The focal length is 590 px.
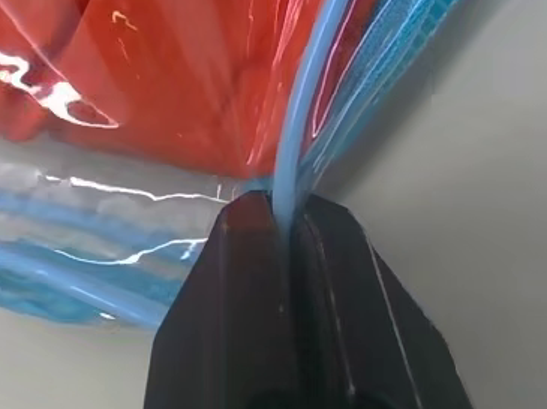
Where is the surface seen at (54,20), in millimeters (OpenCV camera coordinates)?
(-39, -33, 102)

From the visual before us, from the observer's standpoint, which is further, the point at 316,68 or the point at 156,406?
the point at 316,68

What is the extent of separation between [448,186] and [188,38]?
4.9 cm

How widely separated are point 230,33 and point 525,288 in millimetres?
62

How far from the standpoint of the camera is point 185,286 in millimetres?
72

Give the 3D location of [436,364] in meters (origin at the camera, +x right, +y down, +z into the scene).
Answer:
(0.017, 0.017, 0.065)

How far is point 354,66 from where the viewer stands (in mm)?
91

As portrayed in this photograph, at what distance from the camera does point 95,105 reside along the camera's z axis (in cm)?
10.4

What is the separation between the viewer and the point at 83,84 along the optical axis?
103 mm

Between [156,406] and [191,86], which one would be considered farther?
[191,86]

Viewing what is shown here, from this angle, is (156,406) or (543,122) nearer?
(156,406)

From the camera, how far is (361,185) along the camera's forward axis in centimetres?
9.7

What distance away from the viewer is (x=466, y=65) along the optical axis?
0.09m

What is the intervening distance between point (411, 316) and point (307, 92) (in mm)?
38

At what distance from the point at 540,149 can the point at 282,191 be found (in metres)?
0.04

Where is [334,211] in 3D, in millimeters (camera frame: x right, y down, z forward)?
(9, 1, 85)

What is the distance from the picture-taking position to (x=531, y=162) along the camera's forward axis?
9.1cm

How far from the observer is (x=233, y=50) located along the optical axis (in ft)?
0.32

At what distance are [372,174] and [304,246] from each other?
23mm

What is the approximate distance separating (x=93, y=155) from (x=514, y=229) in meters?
0.07

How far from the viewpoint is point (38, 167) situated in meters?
0.12
